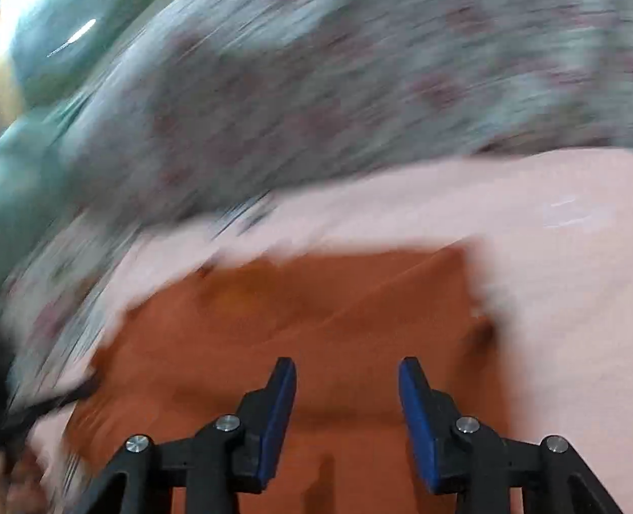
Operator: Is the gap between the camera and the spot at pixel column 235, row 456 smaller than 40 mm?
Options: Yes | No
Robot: No
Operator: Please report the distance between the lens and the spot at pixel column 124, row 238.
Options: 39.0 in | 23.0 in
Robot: 23.0 in
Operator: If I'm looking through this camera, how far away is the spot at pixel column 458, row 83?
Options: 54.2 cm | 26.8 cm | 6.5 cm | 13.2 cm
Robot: 26.8 cm
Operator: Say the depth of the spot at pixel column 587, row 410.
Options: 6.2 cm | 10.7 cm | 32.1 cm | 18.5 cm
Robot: 10.7 cm
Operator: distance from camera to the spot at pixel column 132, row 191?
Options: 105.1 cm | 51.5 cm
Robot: 51.5 cm
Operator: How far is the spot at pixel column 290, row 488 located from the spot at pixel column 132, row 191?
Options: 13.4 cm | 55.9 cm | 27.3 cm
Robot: 55.9 cm
